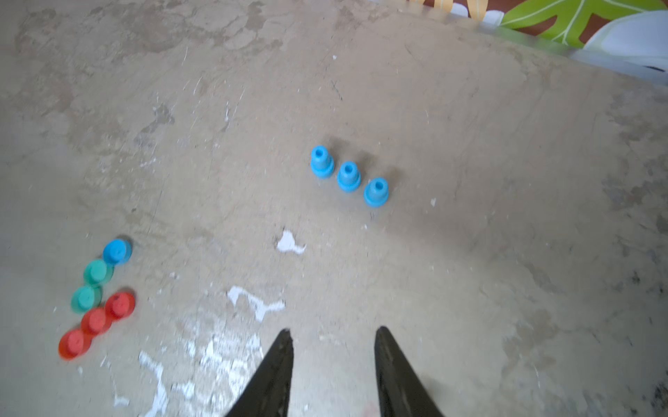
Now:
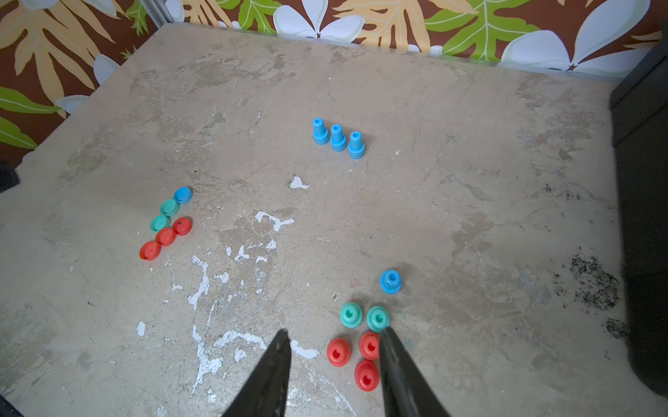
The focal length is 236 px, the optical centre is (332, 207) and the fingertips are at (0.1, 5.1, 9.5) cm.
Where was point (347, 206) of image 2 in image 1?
[361, 287]
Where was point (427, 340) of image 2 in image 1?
out of view
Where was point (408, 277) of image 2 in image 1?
[442, 404]
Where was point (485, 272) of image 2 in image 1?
[543, 401]
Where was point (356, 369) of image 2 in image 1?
out of view
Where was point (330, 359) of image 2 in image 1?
out of view
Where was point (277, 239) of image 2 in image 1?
[260, 334]
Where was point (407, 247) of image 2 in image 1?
[443, 358]
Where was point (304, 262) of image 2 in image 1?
[301, 372]
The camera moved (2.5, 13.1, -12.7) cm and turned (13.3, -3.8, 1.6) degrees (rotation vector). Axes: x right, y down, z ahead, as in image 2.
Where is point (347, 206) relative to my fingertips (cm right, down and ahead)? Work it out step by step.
Match in image 1: (361, 287)
Lens distortion: small
Corrected for the turn = (361, 287) rotated by (-13.3, 3.8, -1.6) degrees = (385, 355)
Shift in y = 355 - 206 = 149 px
Pixels from centre = 355 - 207 = 148 px
Depth = (focal length * move down - pixels from centre * move ahead) / shift = (236 * 13.1 - 148 * (-12.7)) / 149 = (3091.6 - (-1879.6)) / 149 = 4971.2 / 149 = 33.4 cm
Right of the camera = (x - centre x) * depth / focal length = (347 - 332) * 33.4 / 236 = 2.1 cm
Down from the camera = (y - centre y) * depth / focal length = (206 - 207) * 33.4 / 236 = -0.1 cm
Offset = (right, down, depth) - fingertips = (2.1, -0.1, 33.4) - (0.1, 5.1, 9.5) = (2.0, -5.2, 23.9) cm
Between the fingers? no
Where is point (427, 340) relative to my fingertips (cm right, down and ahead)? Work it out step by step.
Match in image 1: out of view, so can't triangulate
Estimated depth: about 26.4 cm
Right of the camera: about 10.6 cm
Down from the camera: about 13.9 cm
Offset = (right, down, depth) - fingertips = (10.6, 13.9, 26.4) - (0.1, 5.1, 9.5) = (10.5, 8.8, 16.9) cm
Between the fingers? no
